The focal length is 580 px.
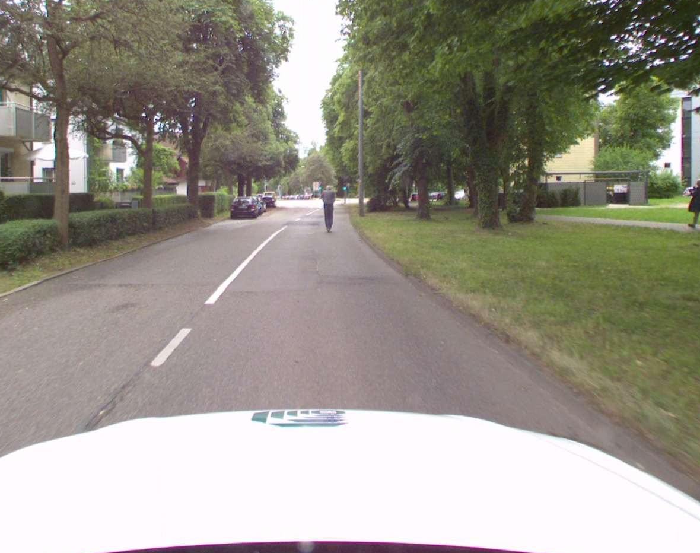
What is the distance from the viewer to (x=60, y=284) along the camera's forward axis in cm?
992

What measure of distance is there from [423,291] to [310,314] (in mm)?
2377

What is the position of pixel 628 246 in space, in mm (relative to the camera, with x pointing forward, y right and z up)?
(15485, 6953, 842)

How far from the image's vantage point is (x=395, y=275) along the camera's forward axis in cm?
1128

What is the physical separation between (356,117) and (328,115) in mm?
11136

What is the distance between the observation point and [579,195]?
46819 mm

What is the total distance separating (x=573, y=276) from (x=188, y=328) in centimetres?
665

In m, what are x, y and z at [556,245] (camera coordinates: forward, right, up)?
(16.09, 5.41, 0.90)

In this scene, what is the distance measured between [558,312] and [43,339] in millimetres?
5714

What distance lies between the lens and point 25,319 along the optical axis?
7045 mm

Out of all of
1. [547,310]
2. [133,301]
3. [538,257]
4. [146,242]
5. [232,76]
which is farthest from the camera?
[232,76]

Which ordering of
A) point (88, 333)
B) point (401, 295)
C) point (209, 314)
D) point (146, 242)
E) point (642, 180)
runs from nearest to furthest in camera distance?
point (88, 333), point (209, 314), point (401, 295), point (146, 242), point (642, 180)

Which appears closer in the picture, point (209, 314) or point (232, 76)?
point (209, 314)

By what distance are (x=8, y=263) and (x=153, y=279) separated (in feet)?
9.85

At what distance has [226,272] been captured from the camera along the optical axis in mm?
11509

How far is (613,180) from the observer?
56.4m

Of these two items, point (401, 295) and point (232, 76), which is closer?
point (401, 295)

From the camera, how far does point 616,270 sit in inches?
435

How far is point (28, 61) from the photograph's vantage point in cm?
1069

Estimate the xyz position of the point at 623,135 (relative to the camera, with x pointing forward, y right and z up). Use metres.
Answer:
(77.89, 35.46, 18.58)

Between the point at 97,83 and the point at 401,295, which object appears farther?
the point at 97,83

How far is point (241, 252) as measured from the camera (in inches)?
601

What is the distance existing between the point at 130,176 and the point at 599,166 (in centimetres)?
4456
